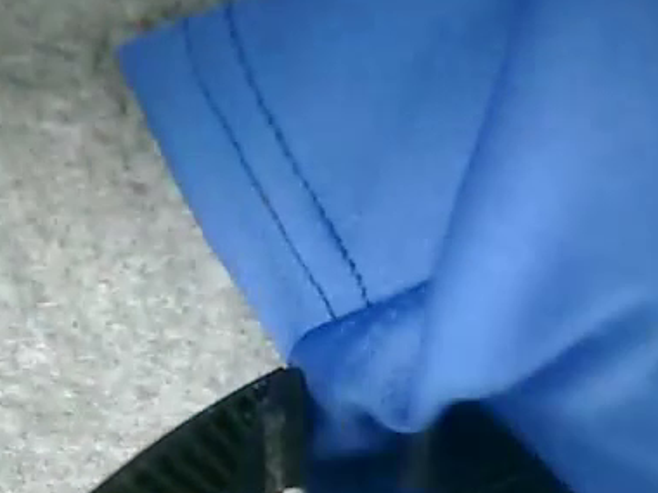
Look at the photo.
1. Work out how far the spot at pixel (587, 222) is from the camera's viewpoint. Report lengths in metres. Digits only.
0.103
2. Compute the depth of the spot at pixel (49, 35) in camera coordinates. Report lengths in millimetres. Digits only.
107
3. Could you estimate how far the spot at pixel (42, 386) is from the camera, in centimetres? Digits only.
14.8
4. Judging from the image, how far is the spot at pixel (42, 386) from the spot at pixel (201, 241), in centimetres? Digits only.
5.0
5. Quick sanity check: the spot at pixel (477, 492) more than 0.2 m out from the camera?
no
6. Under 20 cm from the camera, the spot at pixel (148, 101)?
yes
